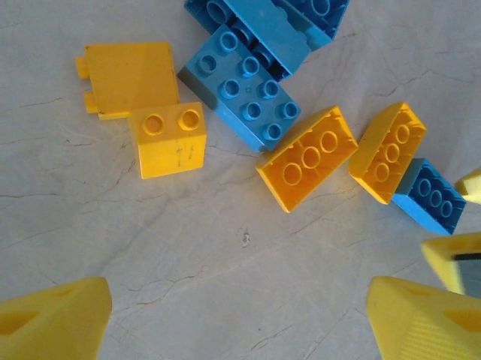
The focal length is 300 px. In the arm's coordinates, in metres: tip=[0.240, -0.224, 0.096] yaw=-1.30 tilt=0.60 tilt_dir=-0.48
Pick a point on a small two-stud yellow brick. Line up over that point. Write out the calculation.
Small two-stud yellow brick: pixel (167, 139)
Going straight down, the gripper lands at: (177, 241)
Offset right in the image ~ -0.011 m
Offset up in the image ~ 0.053 m
Image right, in the arm's axes = (cos(yaw), sin(yaw)) = (cos(-1.30), sin(-1.30)) = (0.267, -0.964)
Image up, in the arm's axes = (-sin(yaw), cos(yaw)) = (0.964, 0.267)
Move = offset right * image right + offset up * image up = -0.011 * (0.267, -0.964) + 0.053 * (0.964, 0.267) = (0.048, 0.025) m
Target = tip + move = (0.240, -0.224) + (0.048, 0.025) = (0.288, -0.199) m
Distance to move = sqrt(0.048**2 + 0.025**2) = 0.054 m
Lined up before moving (within 0.02 m)? 0.054 >= 0.02, so no
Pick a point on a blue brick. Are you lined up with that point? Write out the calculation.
Blue brick: pixel (244, 94)
Going straight down, the gripper lands at: (177, 241)
Offset right in the image ~ 0.030 m
Offset up in the image ~ 0.079 m
Image right, in the arm's axes = (cos(yaw), sin(yaw)) = (cos(-1.30), sin(-1.30)) = (0.267, -0.964)
Image up, in the arm's axes = (-sin(yaw), cos(yaw)) = (0.964, 0.267)
Move = offset right * image right + offset up * image up = 0.030 * (0.267, -0.964) + 0.079 * (0.964, 0.267) = (0.084, -0.008) m
Target = tip + move = (0.240, -0.224) + (0.084, -0.008) = (0.324, -0.232) m
Distance to move = sqrt(0.084**2 + (-0.008)**2) = 0.084 m
Lined up (within 0.02 m)? 0.084 >= 0.02, so no
